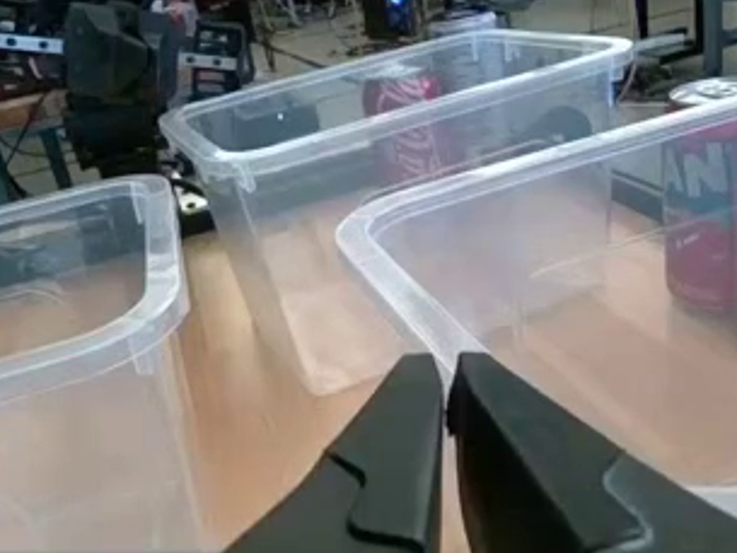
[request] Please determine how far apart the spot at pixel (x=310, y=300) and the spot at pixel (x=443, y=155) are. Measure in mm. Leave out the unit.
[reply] 104
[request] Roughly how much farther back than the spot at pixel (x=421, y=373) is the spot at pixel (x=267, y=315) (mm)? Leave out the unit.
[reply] 349
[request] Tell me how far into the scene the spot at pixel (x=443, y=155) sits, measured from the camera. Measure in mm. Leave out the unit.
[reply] 417
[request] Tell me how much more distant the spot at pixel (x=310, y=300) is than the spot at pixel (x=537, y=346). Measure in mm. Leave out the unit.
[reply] 102
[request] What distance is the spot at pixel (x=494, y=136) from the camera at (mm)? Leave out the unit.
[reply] 426
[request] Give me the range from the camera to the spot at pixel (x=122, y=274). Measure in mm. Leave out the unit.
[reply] 375
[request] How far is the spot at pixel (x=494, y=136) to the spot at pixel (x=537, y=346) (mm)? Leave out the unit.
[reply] 150
